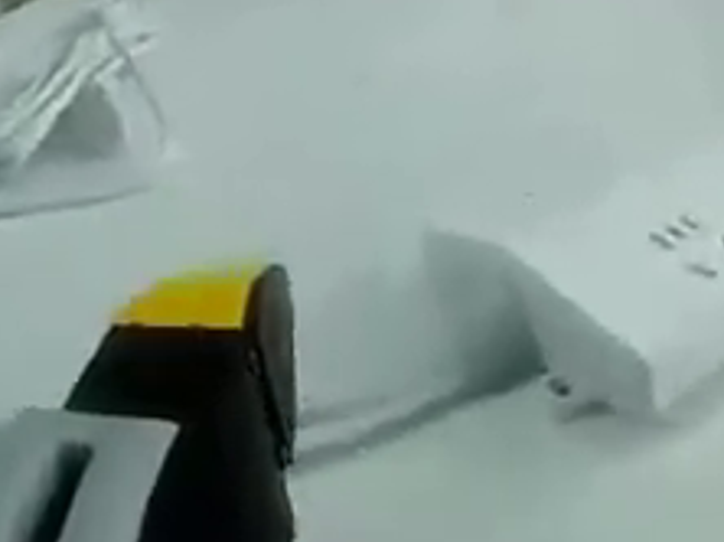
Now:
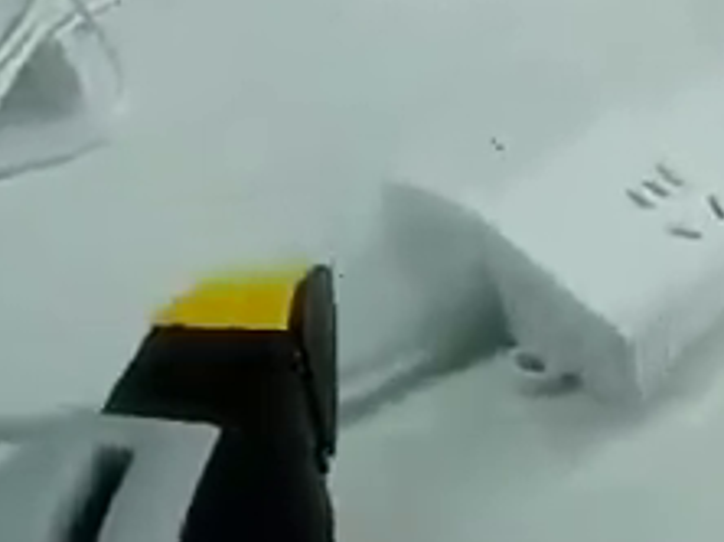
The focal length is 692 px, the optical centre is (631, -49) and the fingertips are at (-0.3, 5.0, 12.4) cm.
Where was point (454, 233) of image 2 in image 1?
[487, 270]
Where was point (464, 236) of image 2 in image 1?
[497, 273]
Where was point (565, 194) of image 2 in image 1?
[591, 234]
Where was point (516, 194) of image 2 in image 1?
[546, 233]
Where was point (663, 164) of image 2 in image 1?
[683, 213]
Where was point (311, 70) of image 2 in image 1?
[346, 123]
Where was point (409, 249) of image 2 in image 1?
[445, 286]
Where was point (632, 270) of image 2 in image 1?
[653, 304]
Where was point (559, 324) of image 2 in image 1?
[585, 352]
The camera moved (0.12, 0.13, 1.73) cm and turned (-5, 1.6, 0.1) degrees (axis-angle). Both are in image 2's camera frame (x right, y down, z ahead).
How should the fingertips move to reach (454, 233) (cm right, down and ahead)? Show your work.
Match in image 1: (487, 270)
Lens distortion: too large to triangulate
Depth ≈ 15.5 cm
Right of the camera ≈ -4.3 cm
Down from the camera ≈ 6.9 cm
From the fingertips = (right, down, depth) - fingertips = (-4.3, 6.9, 15.5) - (-0.3, 5.0, 12.4) = (-4.0, 1.9, 3.1) cm
If I closed now, would that point be between the fingertips? no
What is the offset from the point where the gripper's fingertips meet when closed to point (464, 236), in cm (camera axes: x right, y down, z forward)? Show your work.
Match in image 1: (497, 273)
Lens distortion: too large to triangulate
Depth ≈ 15.3 cm
Right of the camera ≈ -4.0 cm
Down from the camera ≈ 6.8 cm
From the fingertips = (right, down, depth) - fingertips = (-4.0, 6.8, 15.3) - (-0.3, 5.0, 12.4) = (-3.7, 1.8, 2.9) cm
If I closed now, would that point be between the fingertips? no
